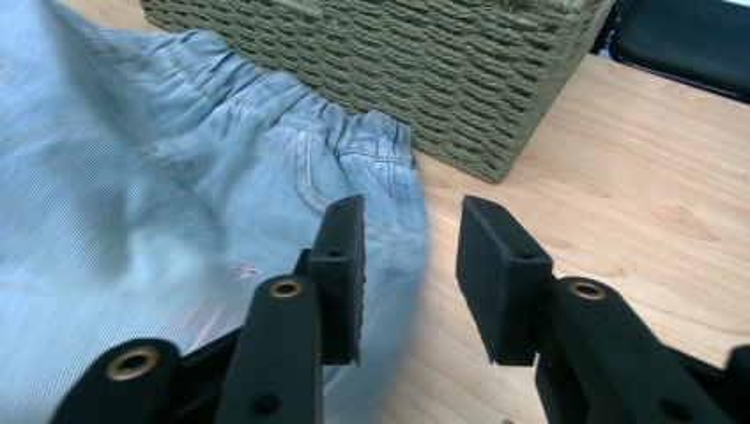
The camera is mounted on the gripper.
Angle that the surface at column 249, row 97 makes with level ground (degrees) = 3
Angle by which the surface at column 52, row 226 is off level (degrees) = 23
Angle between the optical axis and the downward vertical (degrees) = 38
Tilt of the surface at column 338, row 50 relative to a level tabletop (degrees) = 87
